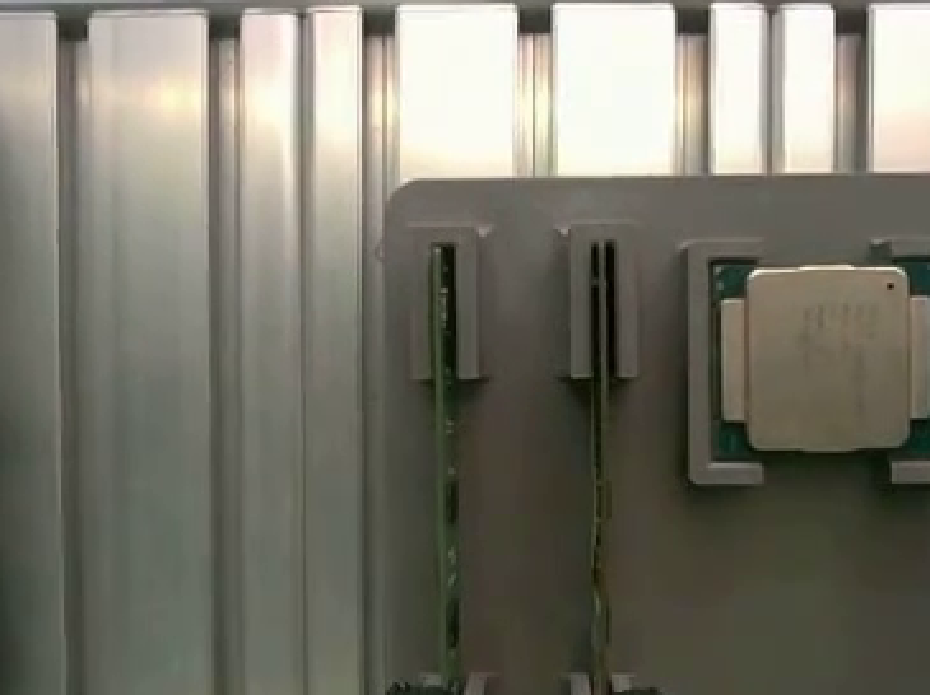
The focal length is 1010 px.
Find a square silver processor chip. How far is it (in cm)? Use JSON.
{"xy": [826, 327], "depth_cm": 23.4}
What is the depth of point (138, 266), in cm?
25.7
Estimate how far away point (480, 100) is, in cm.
25.4
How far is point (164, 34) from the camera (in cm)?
25.5
